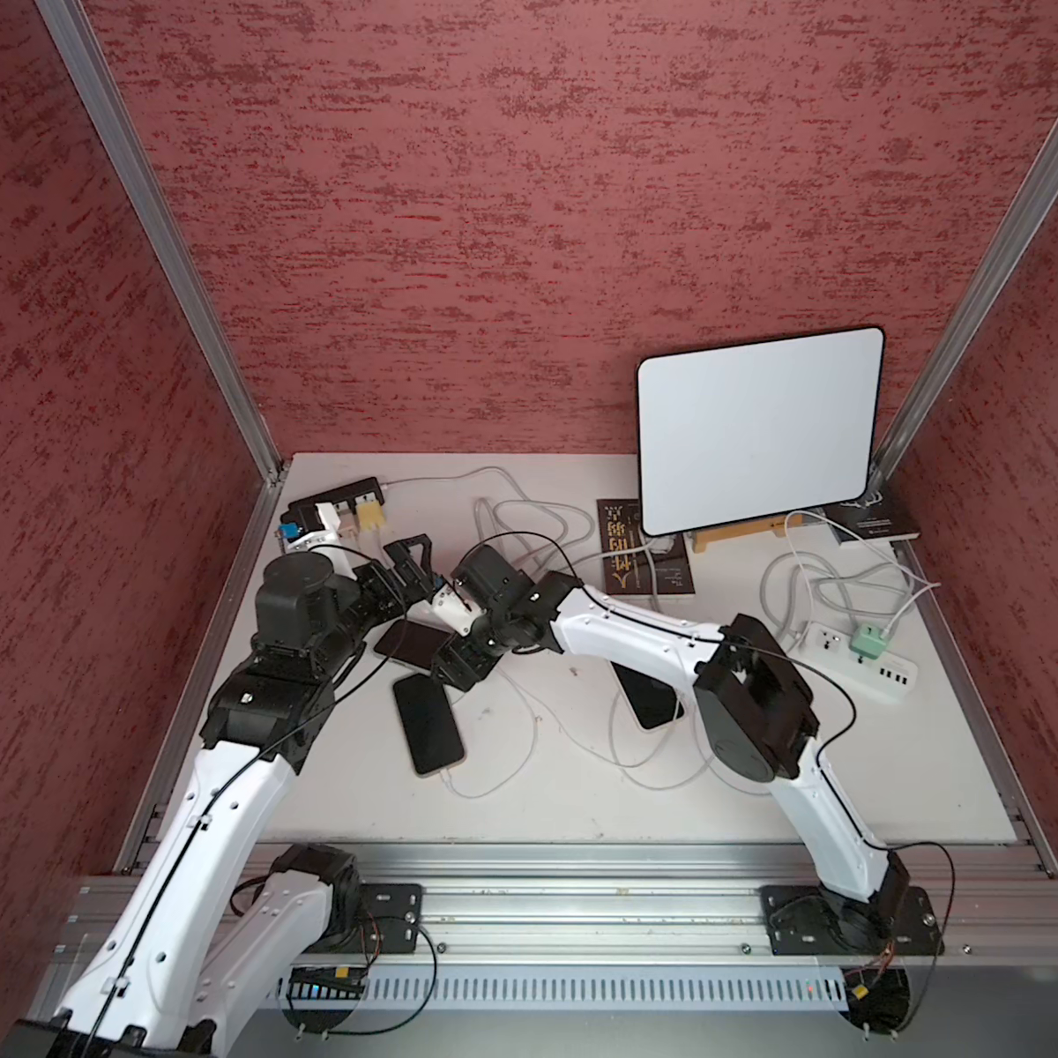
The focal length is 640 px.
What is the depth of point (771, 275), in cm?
96.9
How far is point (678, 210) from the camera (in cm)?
89.1
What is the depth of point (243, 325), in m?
1.044
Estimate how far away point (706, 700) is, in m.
0.543
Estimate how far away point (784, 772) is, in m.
0.563
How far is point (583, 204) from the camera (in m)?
0.882
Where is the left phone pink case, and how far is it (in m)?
(421, 697), 0.929 m
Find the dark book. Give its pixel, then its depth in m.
(637, 562), 1.077 m
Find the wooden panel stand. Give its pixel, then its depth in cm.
(701, 541), 108.2 cm
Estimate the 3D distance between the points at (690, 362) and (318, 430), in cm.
70.7
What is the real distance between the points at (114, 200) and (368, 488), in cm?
53.2
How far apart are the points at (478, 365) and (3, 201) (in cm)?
62.3
